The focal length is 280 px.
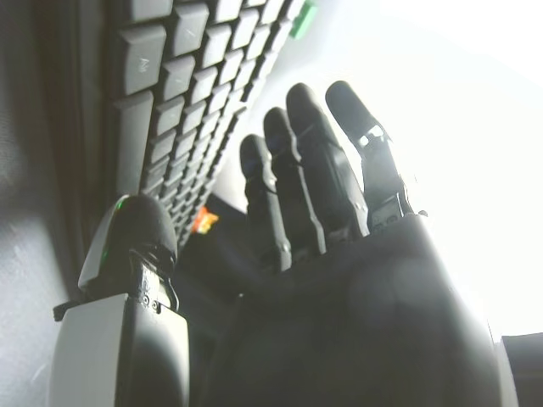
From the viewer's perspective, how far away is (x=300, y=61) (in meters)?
0.419

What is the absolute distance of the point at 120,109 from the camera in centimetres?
9.3

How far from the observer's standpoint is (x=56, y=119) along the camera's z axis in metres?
0.094

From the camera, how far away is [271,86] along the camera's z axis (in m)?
0.452

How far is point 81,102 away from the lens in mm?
85

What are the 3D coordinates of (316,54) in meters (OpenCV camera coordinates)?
(0.037, -0.238, 0.409)

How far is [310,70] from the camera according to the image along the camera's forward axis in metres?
0.427

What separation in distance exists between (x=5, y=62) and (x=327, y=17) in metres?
0.400

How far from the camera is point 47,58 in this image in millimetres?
77

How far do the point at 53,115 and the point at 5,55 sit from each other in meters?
0.027

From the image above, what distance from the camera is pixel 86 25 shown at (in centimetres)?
6.9

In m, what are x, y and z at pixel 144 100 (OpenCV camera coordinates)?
(-0.053, -0.042, 0.101)

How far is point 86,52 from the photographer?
7.4 cm

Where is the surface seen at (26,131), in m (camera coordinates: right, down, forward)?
(-0.086, -0.028, 0.089)
